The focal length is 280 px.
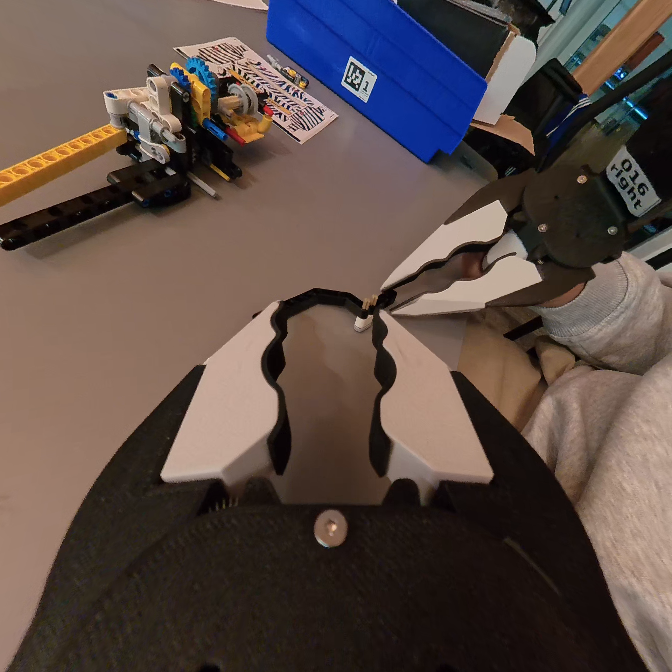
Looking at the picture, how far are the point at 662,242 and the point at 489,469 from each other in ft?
11.294

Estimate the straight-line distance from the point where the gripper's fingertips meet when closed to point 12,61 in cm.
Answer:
27.7

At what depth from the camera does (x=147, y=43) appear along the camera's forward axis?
0.258 metres

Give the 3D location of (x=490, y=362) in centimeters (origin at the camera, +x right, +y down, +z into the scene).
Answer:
(16.1, 2.7, 29.4)

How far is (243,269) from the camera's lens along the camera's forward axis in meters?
0.191

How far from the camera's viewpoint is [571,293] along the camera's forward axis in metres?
0.251

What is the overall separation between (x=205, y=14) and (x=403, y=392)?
1.617ft

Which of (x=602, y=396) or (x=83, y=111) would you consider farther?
(x=602, y=396)

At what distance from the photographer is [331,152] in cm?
30.8

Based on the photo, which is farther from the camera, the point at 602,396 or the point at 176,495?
the point at 602,396

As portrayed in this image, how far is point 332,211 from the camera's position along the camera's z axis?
26.1cm

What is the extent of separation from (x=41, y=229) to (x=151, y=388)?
0.308 feet

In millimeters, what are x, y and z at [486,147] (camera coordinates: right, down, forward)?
(970, -1214, 1815)

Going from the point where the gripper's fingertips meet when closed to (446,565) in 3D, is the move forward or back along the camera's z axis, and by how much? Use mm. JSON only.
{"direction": "back", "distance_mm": 107}

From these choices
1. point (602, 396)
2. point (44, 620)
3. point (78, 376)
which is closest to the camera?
point (44, 620)

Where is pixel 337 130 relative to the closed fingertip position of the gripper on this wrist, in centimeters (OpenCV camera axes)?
(0.2, -23.1, 18.5)

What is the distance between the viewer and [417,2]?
0.322m

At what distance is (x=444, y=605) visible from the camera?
42mm

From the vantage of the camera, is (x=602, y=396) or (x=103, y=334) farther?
(x=602, y=396)

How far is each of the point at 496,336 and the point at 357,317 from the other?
204mm

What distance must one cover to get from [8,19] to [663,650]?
0.539 meters

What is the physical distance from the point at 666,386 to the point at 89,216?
367mm

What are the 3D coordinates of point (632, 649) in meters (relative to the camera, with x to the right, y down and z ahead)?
(0.043, 0.046, 0.041)

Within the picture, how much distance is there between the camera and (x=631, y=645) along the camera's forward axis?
0.136 ft

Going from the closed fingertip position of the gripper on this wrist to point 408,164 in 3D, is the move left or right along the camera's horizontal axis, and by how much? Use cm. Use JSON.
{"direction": "right", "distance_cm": 9.6}

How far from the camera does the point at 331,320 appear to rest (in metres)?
0.203

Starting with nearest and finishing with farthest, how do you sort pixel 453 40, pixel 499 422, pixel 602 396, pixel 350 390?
1. pixel 499 422
2. pixel 350 390
3. pixel 602 396
4. pixel 453 40
